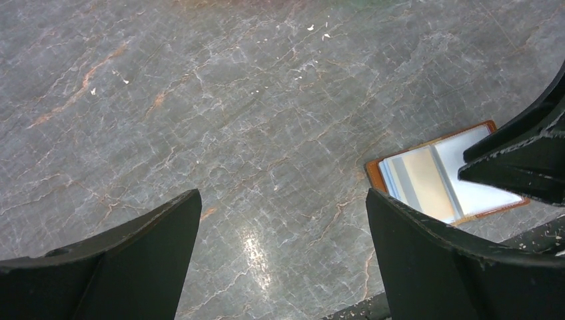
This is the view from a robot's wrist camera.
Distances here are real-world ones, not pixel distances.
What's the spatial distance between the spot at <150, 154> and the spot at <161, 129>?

approx. 1.4 in

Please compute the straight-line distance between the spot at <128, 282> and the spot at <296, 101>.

approx. 12.9 in

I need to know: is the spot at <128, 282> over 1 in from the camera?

yes

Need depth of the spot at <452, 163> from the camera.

approx. 13.5 in

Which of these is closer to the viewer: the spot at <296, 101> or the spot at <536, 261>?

the spot at <536, 261>

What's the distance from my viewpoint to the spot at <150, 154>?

approx. 14.8 in

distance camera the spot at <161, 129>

approx. 15.1 in

